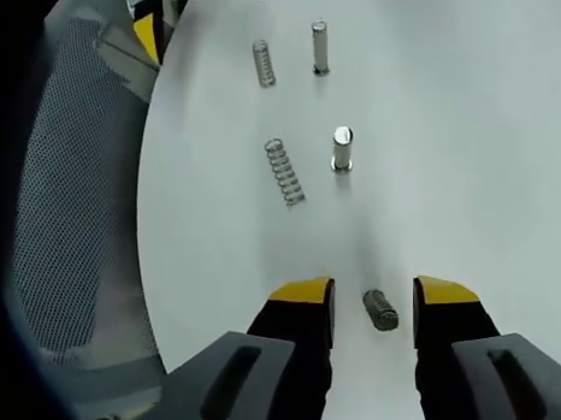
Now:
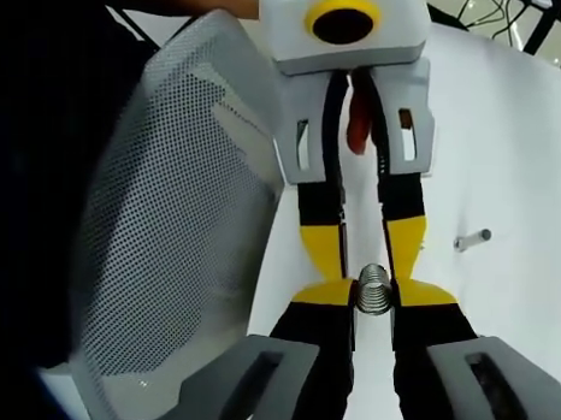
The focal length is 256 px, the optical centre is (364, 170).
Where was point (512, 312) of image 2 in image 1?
[417, 129]
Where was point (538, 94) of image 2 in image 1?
out of view
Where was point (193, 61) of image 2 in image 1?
[76, 9]
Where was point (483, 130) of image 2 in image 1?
out of view
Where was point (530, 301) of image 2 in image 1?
[440, 116]
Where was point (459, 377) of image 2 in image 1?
on the gripper
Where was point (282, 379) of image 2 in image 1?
on the gripper
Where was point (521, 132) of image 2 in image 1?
out of view
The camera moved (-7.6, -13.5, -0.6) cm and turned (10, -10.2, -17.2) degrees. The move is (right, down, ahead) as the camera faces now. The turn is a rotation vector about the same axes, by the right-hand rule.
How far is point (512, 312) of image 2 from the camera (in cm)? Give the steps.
Match in image 1: (417, 129)
Lens distortion: too large to triangulate
Estimated depth ≈ 21.7 cm
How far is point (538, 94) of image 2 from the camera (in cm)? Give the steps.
Match in image 1: out of view, so can't triangulate
Estimated depth ≈ 36.6 cm
